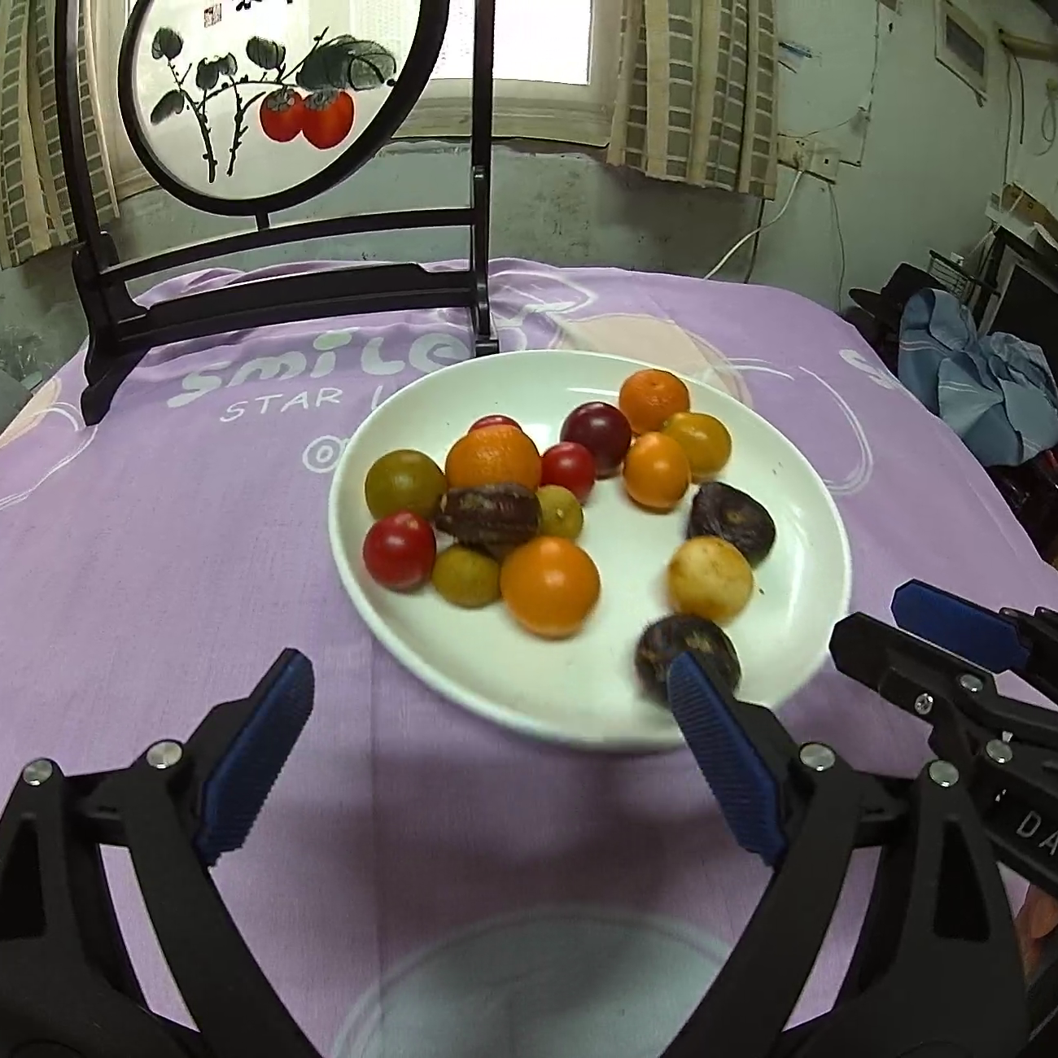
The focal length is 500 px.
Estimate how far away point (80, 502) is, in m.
0.25
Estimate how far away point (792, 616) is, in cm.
19.8
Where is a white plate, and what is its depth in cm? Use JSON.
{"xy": [807, 505], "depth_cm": 23.2}
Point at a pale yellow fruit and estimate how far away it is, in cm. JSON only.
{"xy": [710, 576], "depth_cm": 18.3}
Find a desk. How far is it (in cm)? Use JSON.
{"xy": [124, 570], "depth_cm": 21.6}
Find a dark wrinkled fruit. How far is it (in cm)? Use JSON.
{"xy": [490, 515], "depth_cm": 18.7}
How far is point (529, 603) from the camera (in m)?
0.18
